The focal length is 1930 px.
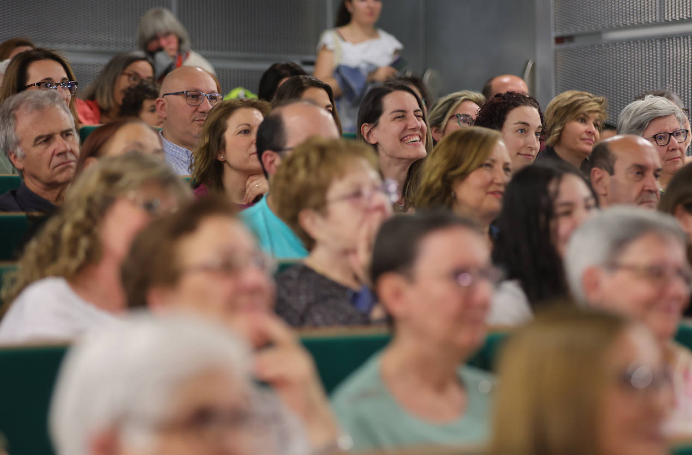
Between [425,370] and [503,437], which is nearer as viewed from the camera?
[503,437]

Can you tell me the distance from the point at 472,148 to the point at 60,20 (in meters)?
7.04

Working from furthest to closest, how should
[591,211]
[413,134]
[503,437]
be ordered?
[413,134] → [591,211] → [503,437]

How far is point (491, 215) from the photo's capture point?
5618mm

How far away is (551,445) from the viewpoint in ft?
5.89

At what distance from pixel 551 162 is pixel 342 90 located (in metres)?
7.09

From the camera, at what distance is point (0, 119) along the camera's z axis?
20.9 ft

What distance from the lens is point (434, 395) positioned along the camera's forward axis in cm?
294

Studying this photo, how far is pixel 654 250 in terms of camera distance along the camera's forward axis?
3.26m

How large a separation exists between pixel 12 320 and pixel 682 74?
26.3ft

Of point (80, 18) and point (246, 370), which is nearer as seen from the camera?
point (246, 370)

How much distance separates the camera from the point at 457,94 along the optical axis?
29.3ft

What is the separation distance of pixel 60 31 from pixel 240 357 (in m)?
10.7

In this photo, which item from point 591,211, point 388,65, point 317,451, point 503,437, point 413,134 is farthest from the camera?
point 388,65

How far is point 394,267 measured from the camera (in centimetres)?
306

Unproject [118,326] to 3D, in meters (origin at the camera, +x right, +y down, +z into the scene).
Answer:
(-0.22, 0.10, 1.88)

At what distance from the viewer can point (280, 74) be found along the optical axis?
940 centimetres

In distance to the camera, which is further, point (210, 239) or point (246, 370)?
point (210, 239)

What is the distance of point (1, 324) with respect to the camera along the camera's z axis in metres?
3.61

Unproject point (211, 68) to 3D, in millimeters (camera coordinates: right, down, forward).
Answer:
(-742, -876, 10654)

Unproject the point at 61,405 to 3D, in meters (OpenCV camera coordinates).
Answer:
(-0.28, 0.18, 1.91)

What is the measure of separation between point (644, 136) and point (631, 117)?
225mm

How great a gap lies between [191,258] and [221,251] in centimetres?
4
